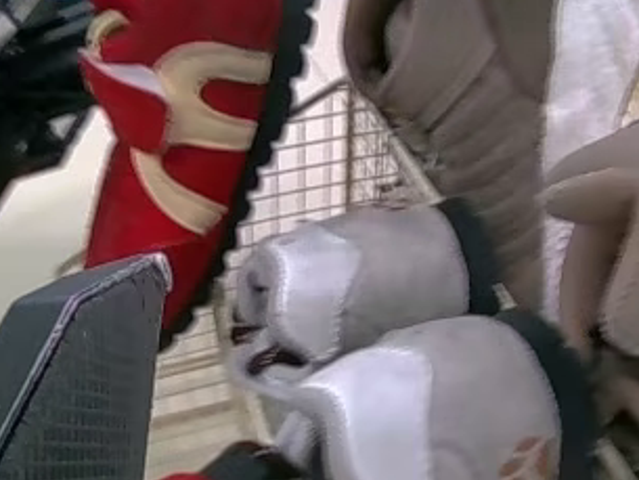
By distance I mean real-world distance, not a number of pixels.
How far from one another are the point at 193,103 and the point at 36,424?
0.572 feet

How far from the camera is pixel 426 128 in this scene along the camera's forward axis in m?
0.268

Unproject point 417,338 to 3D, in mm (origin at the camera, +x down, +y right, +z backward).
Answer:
(22, 23, -185)

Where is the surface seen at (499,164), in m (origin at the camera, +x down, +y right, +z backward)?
(-0.025, 0.060, -0.270)

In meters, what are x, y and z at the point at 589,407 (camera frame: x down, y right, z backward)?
(0.038, 0.061, -0.179)

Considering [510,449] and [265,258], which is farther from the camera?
[265,258]

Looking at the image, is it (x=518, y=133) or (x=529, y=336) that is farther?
(x=518, y=133)

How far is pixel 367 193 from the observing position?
14.64 inches

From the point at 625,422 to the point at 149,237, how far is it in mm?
149

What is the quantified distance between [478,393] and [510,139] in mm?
117

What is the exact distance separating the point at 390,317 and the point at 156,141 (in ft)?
0.276

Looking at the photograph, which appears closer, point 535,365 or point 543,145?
point 535,365

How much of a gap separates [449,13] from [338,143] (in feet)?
0.385

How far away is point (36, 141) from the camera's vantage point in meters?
0.314

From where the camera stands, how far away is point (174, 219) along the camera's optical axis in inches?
9.90

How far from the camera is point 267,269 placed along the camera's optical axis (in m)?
0.230

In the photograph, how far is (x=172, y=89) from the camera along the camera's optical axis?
0.230 metres

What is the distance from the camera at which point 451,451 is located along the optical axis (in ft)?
0.546

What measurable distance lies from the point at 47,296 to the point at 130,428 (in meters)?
0.019

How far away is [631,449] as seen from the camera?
18.2cm

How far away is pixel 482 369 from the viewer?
0.176 m
